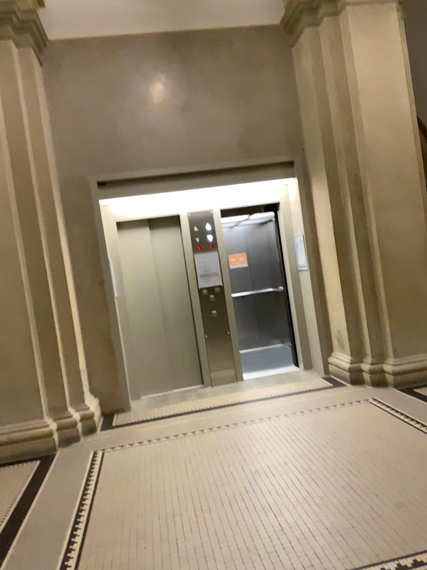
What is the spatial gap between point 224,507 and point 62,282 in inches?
113

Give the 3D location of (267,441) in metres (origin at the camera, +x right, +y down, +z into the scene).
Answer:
(0.44, 1.32, 3.86)

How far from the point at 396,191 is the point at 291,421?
258 cm

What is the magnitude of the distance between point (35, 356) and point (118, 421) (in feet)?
3.55

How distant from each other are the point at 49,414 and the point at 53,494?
133cm

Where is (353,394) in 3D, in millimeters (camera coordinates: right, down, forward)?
(1375, 1123, 4621)

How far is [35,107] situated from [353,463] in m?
4.34

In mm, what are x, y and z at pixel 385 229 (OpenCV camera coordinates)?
(1795, -515, 4941)

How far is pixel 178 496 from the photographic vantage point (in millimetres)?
3107

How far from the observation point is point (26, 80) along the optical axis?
4.72 metres

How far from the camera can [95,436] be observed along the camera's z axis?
4441 millimetres

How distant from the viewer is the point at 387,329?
16.2ft

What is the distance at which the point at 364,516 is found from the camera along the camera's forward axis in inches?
102

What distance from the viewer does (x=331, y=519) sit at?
260cm

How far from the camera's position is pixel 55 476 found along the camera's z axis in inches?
145

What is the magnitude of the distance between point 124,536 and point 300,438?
1671mm

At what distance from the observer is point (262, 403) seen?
488 cm

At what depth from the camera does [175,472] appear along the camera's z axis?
3.50 metres
